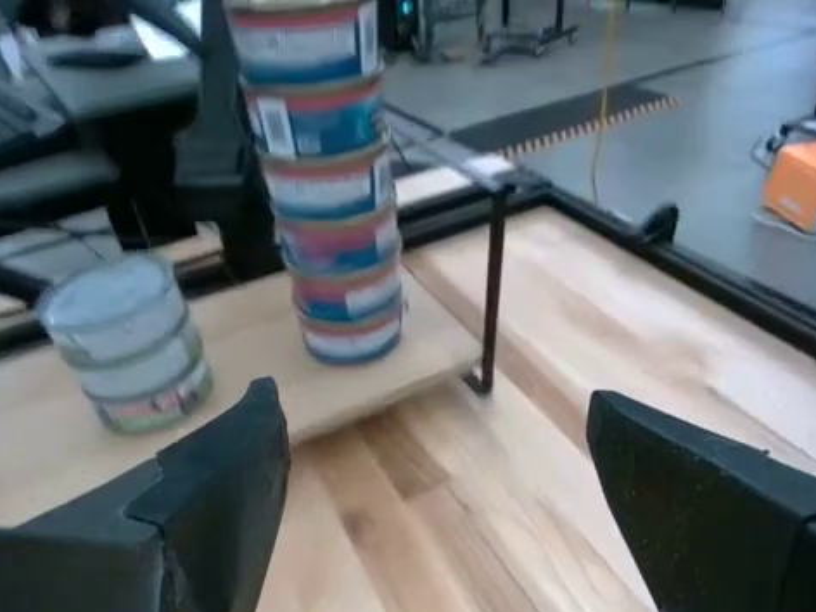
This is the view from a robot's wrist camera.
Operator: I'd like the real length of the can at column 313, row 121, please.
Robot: 3.1 inches
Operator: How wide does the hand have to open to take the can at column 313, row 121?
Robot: 1.5 inches
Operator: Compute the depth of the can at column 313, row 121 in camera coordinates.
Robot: 12.3 inches
